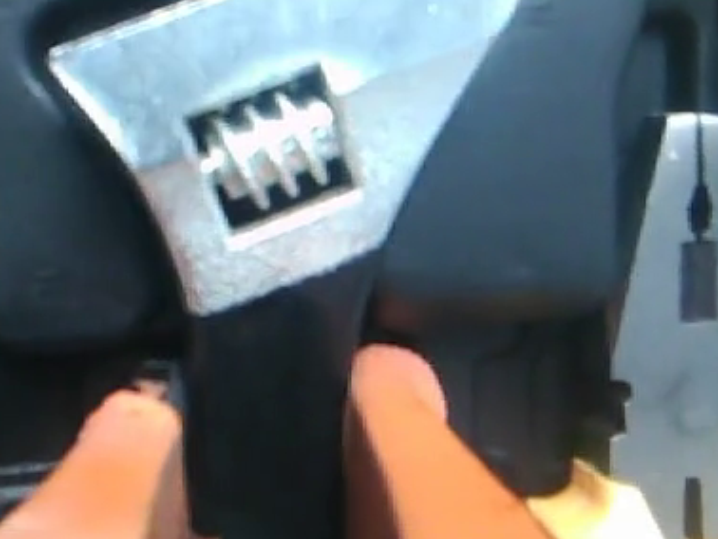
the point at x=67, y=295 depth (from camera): 11 centimetres.
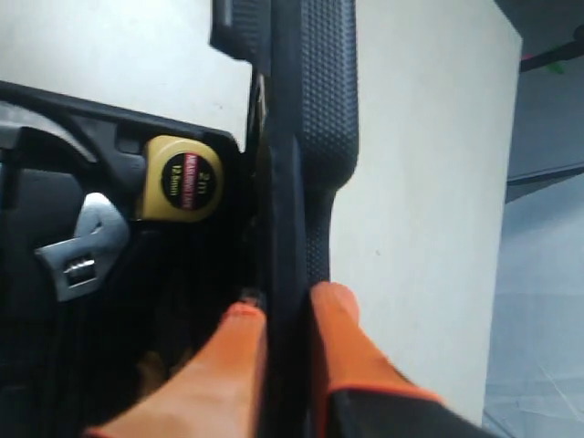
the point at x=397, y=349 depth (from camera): 48 centimetres.
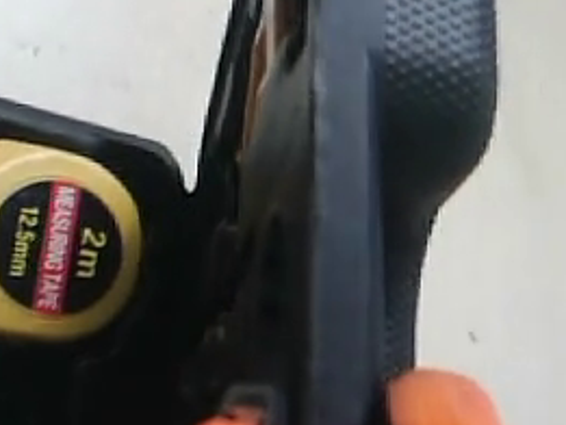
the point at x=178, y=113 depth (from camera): 41 centimetres.
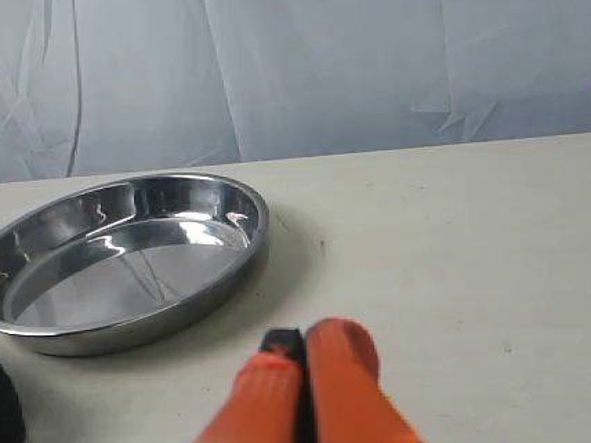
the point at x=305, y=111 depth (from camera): 75 centimetres.
